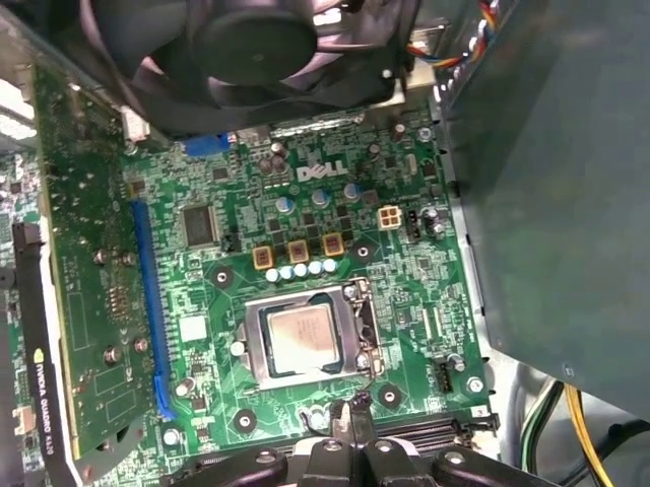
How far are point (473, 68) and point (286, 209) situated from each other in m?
0.106

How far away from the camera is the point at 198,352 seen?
210mm

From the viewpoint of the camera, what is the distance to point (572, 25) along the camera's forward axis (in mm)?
106

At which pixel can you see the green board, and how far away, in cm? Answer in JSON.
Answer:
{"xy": [335, 203], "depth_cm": 21.3}

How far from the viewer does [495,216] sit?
179 millimetres

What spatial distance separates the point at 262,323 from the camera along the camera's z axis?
206 millimetres

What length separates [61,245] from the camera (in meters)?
0.146

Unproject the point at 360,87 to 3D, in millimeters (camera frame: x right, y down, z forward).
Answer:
(14, -62, 154)

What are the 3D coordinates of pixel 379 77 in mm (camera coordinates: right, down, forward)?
(21, -63, 148)

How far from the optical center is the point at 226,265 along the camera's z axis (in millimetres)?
213

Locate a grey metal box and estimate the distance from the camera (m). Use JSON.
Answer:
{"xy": [559, 183], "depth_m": 0.125}

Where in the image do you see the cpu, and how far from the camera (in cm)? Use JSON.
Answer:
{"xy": [302, 340], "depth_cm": 20.2}

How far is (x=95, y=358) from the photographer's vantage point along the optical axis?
15.4cm

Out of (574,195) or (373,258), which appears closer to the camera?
(574,195)

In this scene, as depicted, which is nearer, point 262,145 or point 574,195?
point 574,195

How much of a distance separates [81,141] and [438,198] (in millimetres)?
170

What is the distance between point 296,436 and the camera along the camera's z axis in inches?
8.06

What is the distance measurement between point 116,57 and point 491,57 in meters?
0.133

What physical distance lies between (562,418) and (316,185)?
180 millimetres

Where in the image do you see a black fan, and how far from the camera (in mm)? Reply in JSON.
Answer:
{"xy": [255, 42], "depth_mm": 112}

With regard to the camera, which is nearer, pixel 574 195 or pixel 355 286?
pixel 574 195
